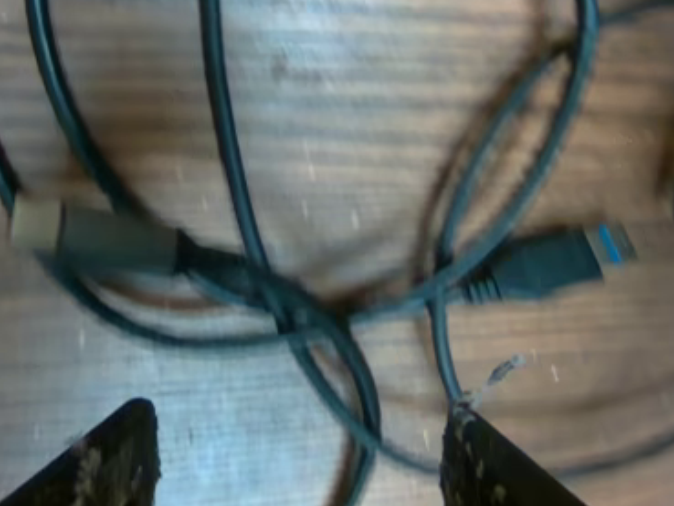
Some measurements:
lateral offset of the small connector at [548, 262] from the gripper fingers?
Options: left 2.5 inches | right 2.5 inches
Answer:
right 2.5 inches
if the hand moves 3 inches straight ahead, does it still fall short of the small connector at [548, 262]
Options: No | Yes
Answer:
No
